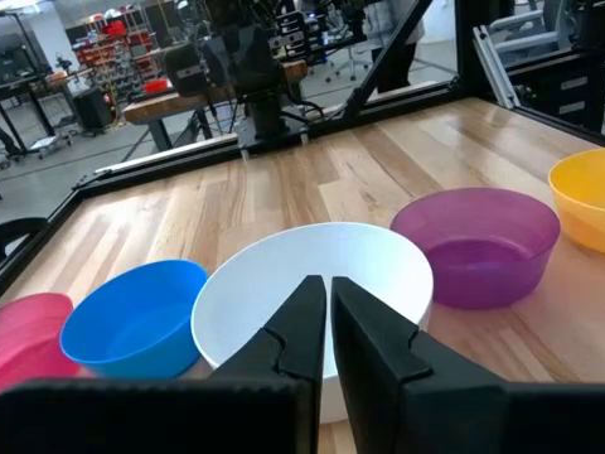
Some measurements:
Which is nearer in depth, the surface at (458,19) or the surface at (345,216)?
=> surface at (345,216)
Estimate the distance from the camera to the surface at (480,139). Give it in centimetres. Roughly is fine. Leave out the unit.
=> 61
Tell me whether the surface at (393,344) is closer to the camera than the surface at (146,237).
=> Yes
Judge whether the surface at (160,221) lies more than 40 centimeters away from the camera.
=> Yes
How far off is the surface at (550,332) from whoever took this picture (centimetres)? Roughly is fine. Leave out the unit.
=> 29
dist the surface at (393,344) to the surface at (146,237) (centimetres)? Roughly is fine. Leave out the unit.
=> 54
